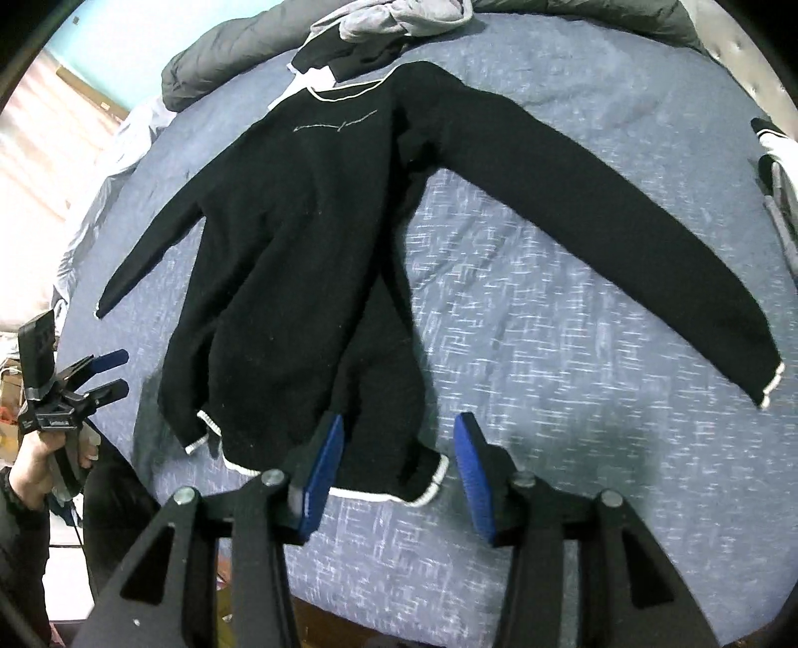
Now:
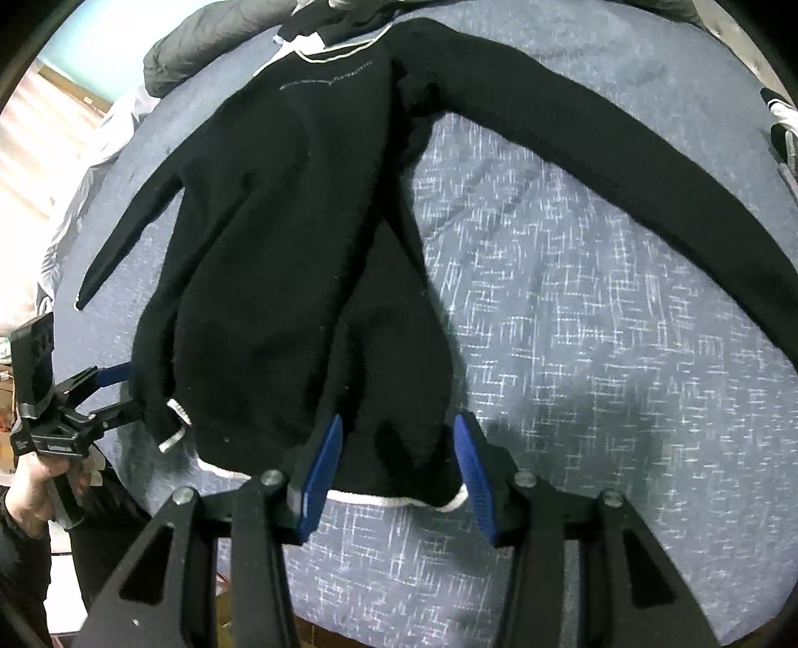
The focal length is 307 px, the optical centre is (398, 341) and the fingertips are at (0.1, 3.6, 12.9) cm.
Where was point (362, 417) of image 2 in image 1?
[357, 432]
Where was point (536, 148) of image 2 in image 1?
[515, 205]
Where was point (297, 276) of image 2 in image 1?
[309, 321]
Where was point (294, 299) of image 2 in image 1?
[307, 340]
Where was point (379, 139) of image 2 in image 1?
[380, 191]
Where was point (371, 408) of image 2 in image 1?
[364, 425]
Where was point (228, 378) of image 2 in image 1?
[255, 398]
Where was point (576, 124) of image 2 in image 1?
[553, 181]
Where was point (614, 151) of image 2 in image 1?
[585, 207]
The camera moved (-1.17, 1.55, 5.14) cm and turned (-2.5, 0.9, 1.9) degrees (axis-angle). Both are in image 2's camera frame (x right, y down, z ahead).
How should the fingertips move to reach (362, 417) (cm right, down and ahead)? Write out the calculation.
Same point in image 1: (357, 432)
Lens distortion: small
With the camera's turn undone = (357, 432) rotated by (2.5, -0.9, -1.9) degrees = (355, 419)
Shift in x = 355 − 362 = -7 px, too small to triangulate
Depth ≈ 15.4 cm
Right of the camera = (x − centre x) × depth ÷ focal length = (362 − 398) × 15.4 ÷ 307 = -1.8 cm
Down from the camera = (y − centre y) × depth ÷ focal length = (417 − 341) × 15.4 ÷ 307 = 3.8 cm
From the fingertips = (right, down, depth) − fingertips = (-1.8, 3.8, 15.4) − (0.1, 3.6, 12.9) = (-1.9, 0.2, 2.5) cm
Between the fingers? no
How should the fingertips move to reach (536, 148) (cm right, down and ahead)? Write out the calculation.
Same point in image 1: (515, 205)
Lens distortion: too large to triangulate
Depth ≈ 18.8 cm
Right of the camera ≈ 10.9 cm
Down from the camera ≈ -15.3 cm
From the fingertips = (right, down, depth) − fingertips = (10.9, -15.3, 18.8) − (0.1, 3.6, 12.9) = (10.8, -18.9, 5.9) cm
Between the fingers? no
